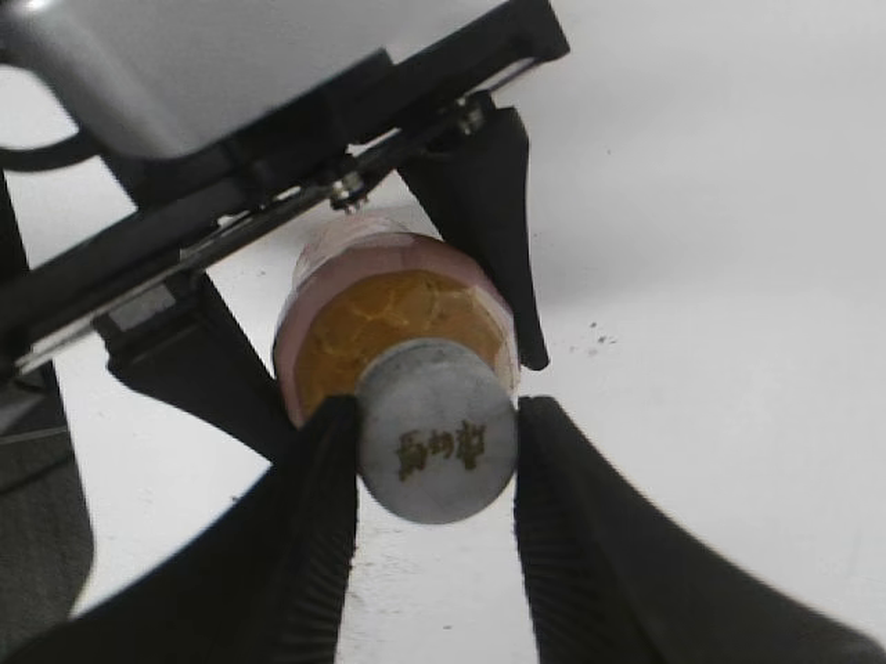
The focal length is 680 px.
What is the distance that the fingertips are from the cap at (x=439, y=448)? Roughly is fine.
1 centimetre
